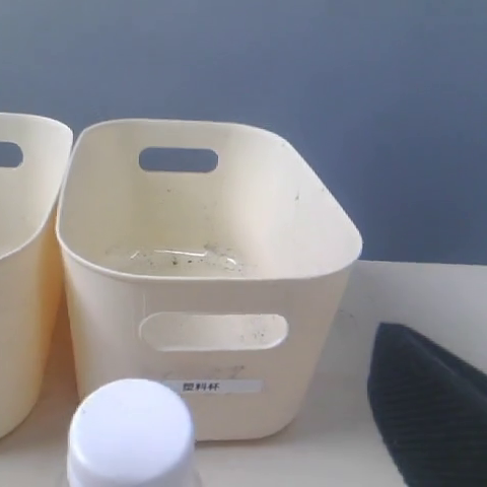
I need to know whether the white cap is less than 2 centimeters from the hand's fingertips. no
